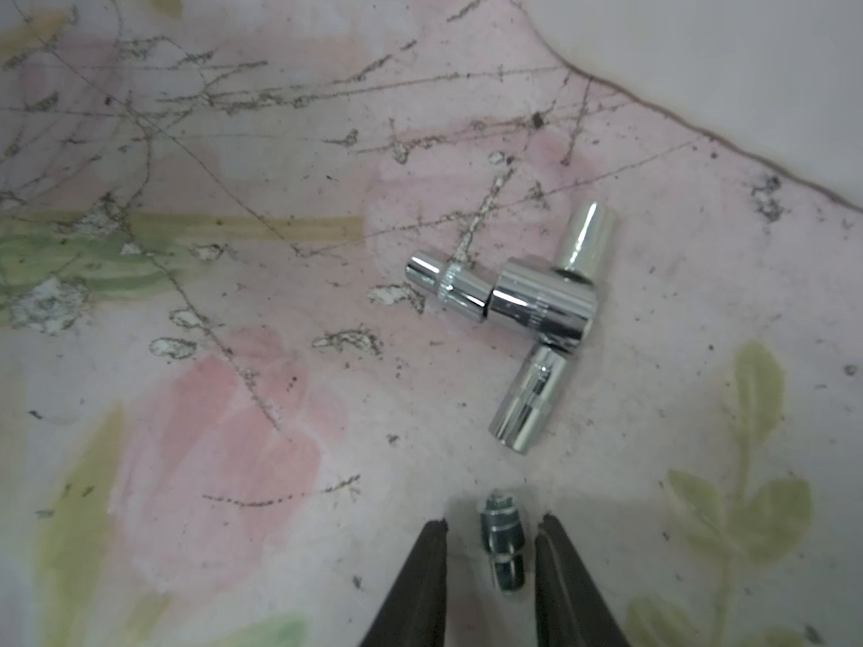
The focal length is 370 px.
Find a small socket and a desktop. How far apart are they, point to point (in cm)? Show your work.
Small socket: at (500, 538), depth: about 9.3 cm
Desktop: at (188, 404), depth: about 11.5 cm
Gap across the image: about 9.9 cm
Depth gap = 11.5 - 9.3 = 2.2 cm
Distance = sqrt(gap across the image^2 + depth gap^2) = sqrt(9.9^2 + 2.2^2) = 10.1 cm
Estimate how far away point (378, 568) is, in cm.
10.2
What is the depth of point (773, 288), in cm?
10.3
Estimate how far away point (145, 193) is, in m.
0.13
